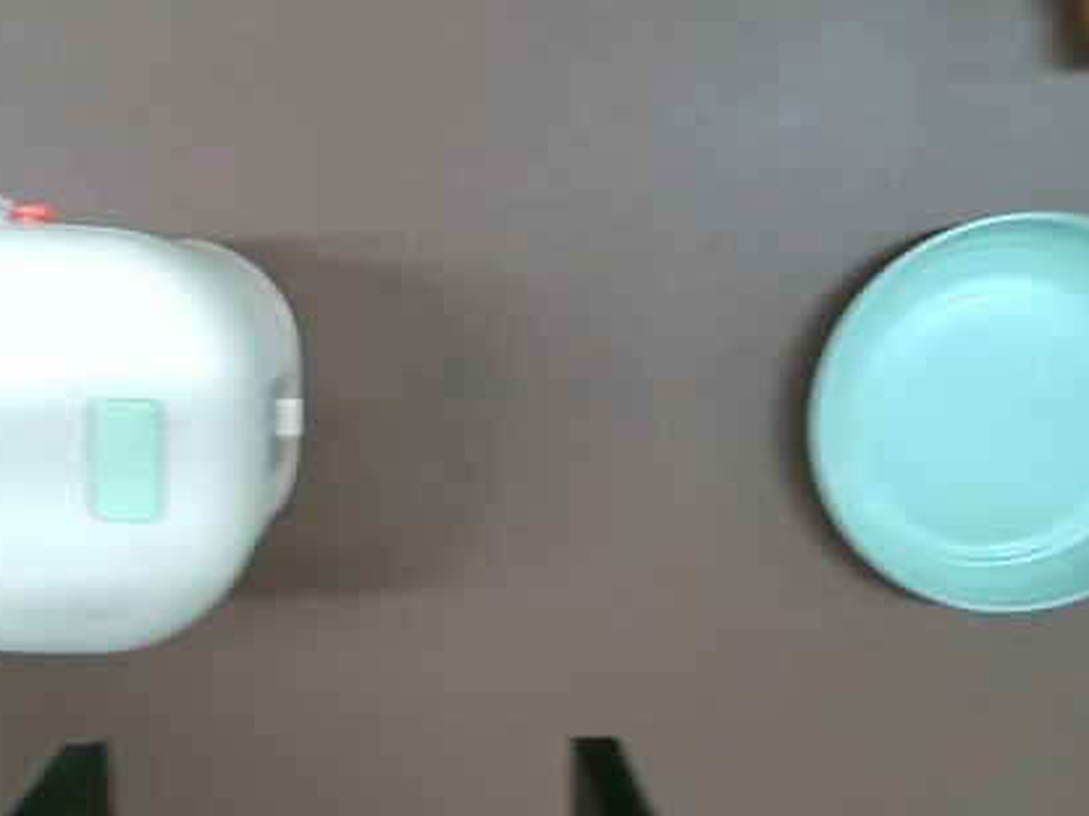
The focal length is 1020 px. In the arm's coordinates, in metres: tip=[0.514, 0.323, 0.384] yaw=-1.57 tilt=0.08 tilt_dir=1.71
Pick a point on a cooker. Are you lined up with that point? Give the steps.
Cooker: at (22, 434)
Going straight down, the gripper lands at: (453, 400)
Offset right in the image ≈ -0.145 m
Offset up in the image ≈ 0.015 m, ignoring height (the point only appears below the landing spot because of the viewpoint)
Image right, in the arm's axes = (cos(yaw), sin(yaw)) = (cos(-1.57), sin(-1.57)) = (0.001, -1.000)
Image up, in the arm's axes = (-sin(yaw), cos(yaw)) = (1.000, 0.001)
Move = offset right × image right + offset up × image up = -0.145 × (0.001, -1.000) + 0.015 × (1.000, 0.001) = (0.015, 0.145) m
New position = tip + move = (0.514, 0.323) + (0.015, 0.145) = (0.529, 0.468) m
Distance to move = √(0.015² + 0.145²) = 0.146 m
Lined up (within 0.02 m)? 0.146 ≥ 0.02, so no
